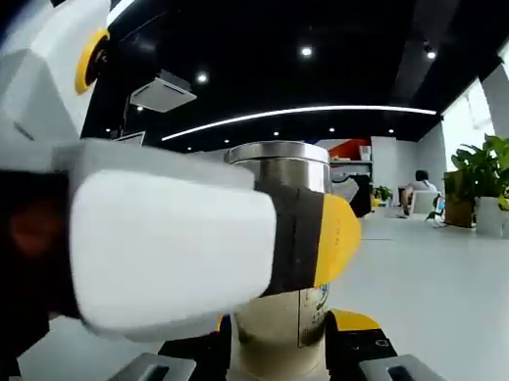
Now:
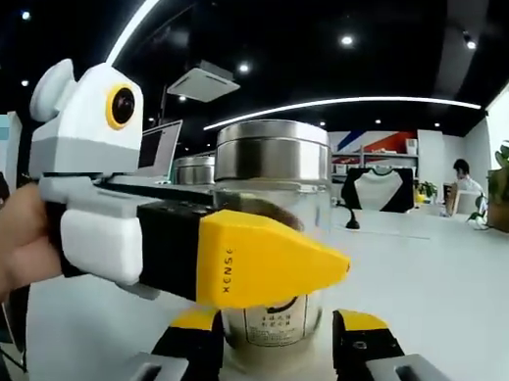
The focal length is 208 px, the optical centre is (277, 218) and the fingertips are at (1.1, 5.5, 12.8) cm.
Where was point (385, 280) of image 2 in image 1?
[363, 280]
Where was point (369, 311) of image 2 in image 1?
[360, 312]
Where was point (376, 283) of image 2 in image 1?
[355, 283]
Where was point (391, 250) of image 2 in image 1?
[362, 252]
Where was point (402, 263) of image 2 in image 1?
[374, 263]
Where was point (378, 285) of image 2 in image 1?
[357, 285]
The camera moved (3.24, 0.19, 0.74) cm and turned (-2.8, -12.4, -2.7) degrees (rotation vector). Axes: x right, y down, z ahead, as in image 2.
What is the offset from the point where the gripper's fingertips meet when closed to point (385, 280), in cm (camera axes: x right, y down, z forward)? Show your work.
Same point in image 1: (363, 280)
Lens distortion: too large to triangulate
Depth by eye ≈ 20.6 cm
Right of the camera ≈ 12.4 cm
Down from the camera ≈ 7.0 cm
Offset = (right, down, depth) − fingertips = (12.4, 7.0, 20.6) − (1.1, 5.5, 12.8) = (11.3, 1.5, 7.8) cm
Between the fingers? no
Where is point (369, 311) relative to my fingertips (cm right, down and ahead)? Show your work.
Same point in image 1: (360, 312)
Lens distortion: noticeable, but triangulation still works here
Without the rotation = (360, 312) rotated by (2.8, 12.4, 2.7) degrees = (410, 315)
Parallax in x = 410 − 369 = 41 px
Pixels from centre = 410 − 277 = 133 px
Depth = (focal length × move right − pixels from centre × move ahead) / parallax = (208 × 3.24 − 133 × 0.74) / 41 = (673.92 − 98.42) / 41 = 575.5 / 41 = 14.0 cm
Right of the camera ≈ 7.2 cm
Down from the camera ≈ 7.3 cm
Offset = (right, down, depth) − fingertips = (7.2, 7.3, 14.0) − (1.1, 5.5, 12.8) = (6.1, 1.8, 1.2) cm
Between the fingers? no
